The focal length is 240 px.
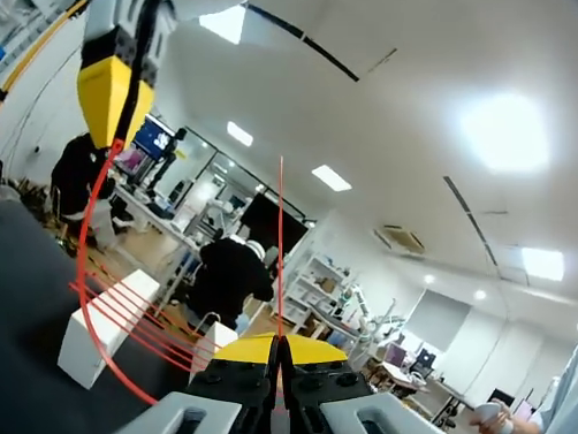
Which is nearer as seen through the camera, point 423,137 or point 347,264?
point 423,137

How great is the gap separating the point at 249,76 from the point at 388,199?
8.480 ft

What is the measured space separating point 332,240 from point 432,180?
313.3 cm

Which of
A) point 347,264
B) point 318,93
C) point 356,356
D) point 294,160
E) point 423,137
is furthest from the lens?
point 347,264

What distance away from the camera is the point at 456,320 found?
4.277m

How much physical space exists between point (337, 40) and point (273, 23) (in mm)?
624

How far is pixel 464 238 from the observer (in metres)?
2.684

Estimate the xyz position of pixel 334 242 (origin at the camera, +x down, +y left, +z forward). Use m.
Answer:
(0.547, -0.994, 5.230)

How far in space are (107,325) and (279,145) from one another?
168.02 inches

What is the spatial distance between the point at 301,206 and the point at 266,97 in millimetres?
3118

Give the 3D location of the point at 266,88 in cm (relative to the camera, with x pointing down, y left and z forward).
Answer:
(-164.6, 27.1, 278.1)

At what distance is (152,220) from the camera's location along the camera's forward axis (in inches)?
68.45

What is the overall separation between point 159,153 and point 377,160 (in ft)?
8.025

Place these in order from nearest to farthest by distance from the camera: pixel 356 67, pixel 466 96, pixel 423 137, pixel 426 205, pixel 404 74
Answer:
pixel 466 96, pixel 404 74, pixel 356 67, pixel 423 137, pixel 426 205

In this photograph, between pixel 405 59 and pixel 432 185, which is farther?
pixel 432 185

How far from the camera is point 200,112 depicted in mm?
4924

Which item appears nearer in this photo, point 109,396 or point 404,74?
point 109,396

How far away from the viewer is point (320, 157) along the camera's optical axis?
3635mm

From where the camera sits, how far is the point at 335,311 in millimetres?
4935

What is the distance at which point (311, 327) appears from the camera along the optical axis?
4479mm

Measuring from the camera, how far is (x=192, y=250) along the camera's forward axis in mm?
1829

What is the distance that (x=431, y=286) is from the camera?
16.374 feet

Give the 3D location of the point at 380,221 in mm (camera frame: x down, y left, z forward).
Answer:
(72, -1689, 4268)
